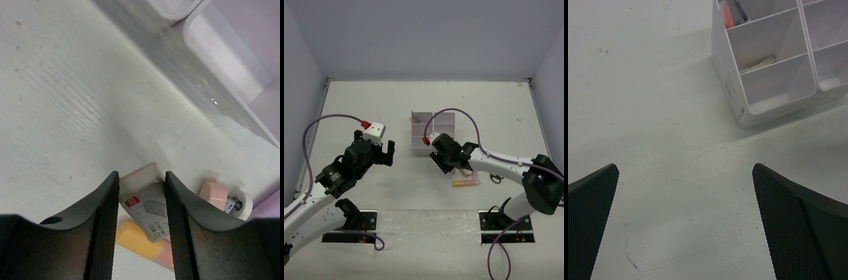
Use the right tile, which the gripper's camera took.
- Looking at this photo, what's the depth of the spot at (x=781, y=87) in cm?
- 36.0 centimeters
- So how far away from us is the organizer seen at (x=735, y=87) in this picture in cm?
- 30.5 centimeters
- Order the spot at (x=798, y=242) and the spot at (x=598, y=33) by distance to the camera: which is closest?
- the spot at (x=798, y=242)
